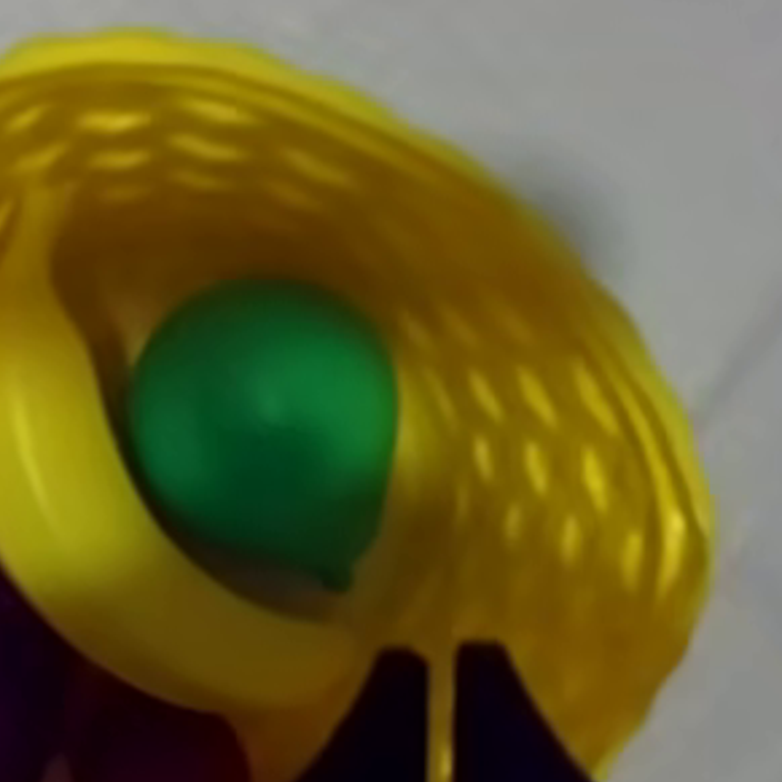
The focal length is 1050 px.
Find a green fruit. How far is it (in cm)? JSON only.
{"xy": [259, 404], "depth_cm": 21.2}
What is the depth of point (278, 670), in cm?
22.4
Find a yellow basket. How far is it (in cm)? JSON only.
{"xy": [235, 165], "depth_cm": 18.5}
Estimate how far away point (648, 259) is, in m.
0.31
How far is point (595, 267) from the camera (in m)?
0.30
